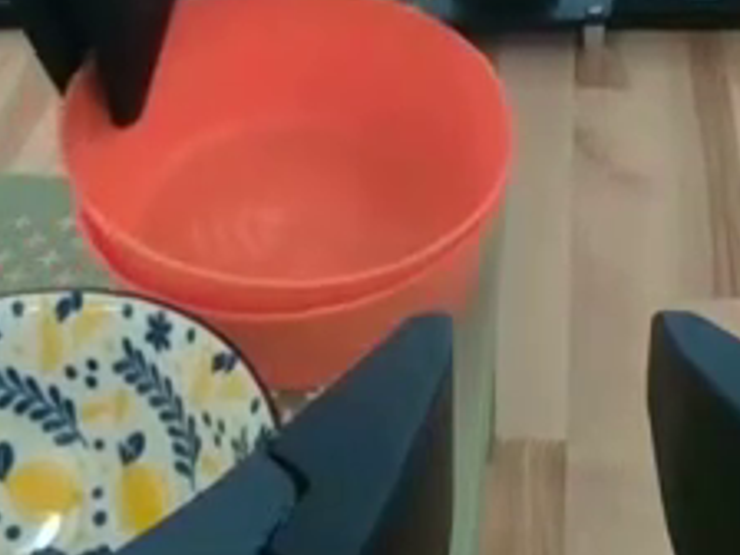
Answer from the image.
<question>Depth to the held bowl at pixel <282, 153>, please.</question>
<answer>32.4 cm</answer>
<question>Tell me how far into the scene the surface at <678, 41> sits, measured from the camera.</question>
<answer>61.7 cm</answer>
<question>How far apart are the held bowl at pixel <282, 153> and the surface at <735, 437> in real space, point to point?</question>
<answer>25.3 cm</answer>
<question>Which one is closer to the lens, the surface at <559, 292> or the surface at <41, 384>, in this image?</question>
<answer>the surface at <41, 384></answer>
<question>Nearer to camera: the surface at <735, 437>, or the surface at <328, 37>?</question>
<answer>the surface at <735, 437></answer>
